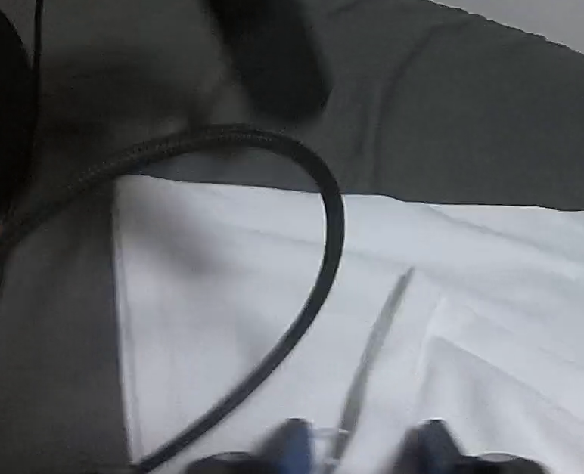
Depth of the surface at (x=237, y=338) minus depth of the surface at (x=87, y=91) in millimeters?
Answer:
-128
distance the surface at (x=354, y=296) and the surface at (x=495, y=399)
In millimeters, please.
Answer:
73
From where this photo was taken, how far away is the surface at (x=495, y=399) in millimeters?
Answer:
196
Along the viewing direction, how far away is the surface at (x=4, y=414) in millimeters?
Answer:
177
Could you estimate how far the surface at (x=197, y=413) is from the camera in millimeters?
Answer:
187
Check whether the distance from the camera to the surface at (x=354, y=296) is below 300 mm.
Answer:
yes
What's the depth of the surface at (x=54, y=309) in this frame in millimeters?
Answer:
214
